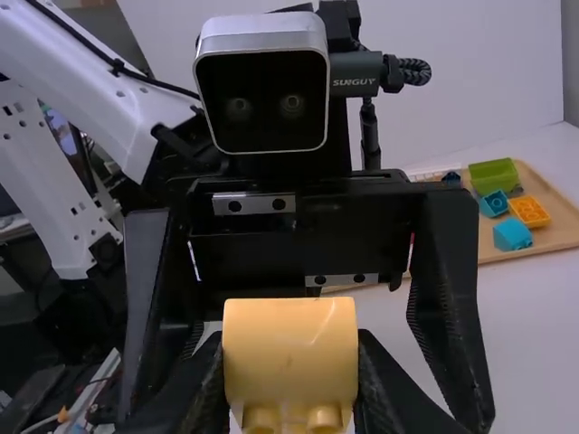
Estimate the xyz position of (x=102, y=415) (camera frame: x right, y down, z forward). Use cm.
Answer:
(-21.6, 22.4, 40.4)

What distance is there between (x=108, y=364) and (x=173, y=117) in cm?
38.8

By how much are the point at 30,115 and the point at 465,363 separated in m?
0.390

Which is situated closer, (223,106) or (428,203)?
(223,106)

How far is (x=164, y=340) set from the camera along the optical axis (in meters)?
0.124

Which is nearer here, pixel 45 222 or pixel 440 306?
pixel 440 306

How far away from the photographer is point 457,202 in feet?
0.437

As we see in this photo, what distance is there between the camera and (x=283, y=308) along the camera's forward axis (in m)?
0.085

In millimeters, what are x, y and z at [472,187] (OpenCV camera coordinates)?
(302, -56, 585)

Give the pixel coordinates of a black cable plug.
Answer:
(357,69)

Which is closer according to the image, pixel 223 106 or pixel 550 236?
pixel 223 106

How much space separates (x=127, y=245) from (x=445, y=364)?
0.117 m

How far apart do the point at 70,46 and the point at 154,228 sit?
19.4 cm

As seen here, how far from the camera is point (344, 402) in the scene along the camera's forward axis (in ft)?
0.274

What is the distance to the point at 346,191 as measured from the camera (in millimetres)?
144

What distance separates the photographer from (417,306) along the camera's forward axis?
14.5 centimetres

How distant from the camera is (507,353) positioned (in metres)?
0.342

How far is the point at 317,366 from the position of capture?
0.265 feet
